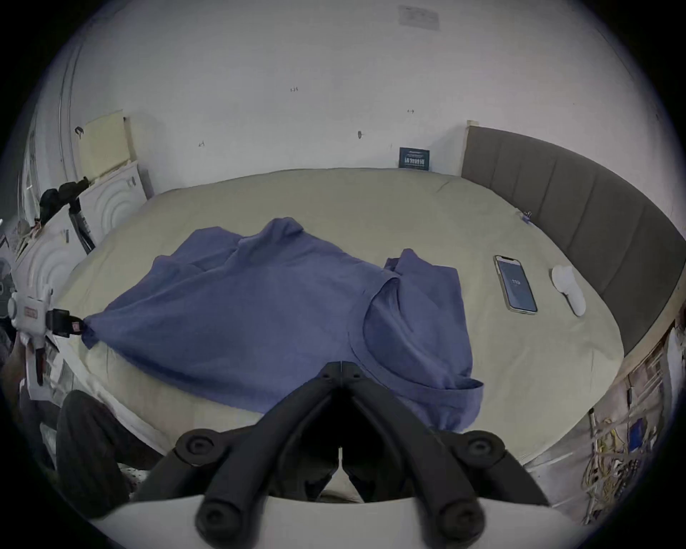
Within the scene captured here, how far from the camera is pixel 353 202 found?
557mm

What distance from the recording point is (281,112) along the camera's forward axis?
2.704 feet

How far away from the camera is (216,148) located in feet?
3.037

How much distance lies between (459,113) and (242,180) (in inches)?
49.14

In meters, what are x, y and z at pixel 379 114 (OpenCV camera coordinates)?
(0.187, -0.831, 0.830)

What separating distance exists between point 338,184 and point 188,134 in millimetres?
1128

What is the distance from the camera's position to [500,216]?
477 mm

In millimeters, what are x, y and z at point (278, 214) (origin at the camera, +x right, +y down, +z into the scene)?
(-173, -161, 513)

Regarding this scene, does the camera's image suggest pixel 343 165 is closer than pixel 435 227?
No

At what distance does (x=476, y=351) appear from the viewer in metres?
0.221

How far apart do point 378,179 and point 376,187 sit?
0.120m

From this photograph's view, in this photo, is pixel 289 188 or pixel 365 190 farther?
pixel 289 188

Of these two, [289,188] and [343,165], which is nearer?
[289,188]

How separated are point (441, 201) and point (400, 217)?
0.697ft

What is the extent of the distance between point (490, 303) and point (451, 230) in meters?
0.222

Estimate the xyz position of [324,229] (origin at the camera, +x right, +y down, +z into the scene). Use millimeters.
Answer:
(-40, -101, 441)

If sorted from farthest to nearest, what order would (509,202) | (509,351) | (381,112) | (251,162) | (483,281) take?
(251,162) → (381,112) → (509,202) → (483,281) → (509,351)

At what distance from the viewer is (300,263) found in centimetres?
34.3

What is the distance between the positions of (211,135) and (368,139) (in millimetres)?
945

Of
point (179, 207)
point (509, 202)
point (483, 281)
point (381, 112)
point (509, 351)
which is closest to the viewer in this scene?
point (509, 351)

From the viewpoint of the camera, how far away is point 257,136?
90.5 centimetres

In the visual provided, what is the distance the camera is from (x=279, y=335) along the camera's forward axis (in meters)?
0.251

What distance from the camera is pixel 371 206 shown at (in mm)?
535
